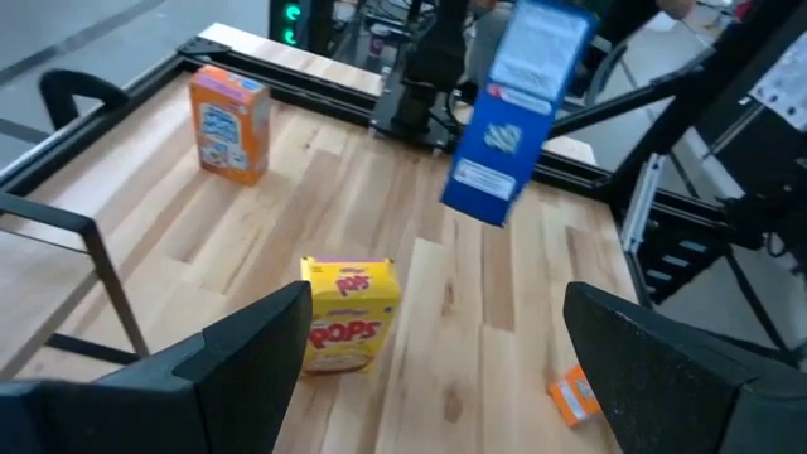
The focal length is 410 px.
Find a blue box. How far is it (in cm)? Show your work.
Pixel: (550, 29)
Edge pixels: (479, 93), (551, 124)
Apparent size = √((551 - 479)² + (124 - 93)²) = 78 px
Physical size ≈ 4.2 cm
Depth = focal length × physical size / apparent size = 410 × 4.2 / 78 = 22.1 cm
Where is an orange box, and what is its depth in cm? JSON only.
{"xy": [228, 96], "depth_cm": 42.5}
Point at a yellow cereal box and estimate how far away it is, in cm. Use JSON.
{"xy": [354, 285], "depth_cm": 29.9}
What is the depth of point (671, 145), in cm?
60.4
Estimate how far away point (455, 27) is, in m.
0.526
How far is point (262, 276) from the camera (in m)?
0.430
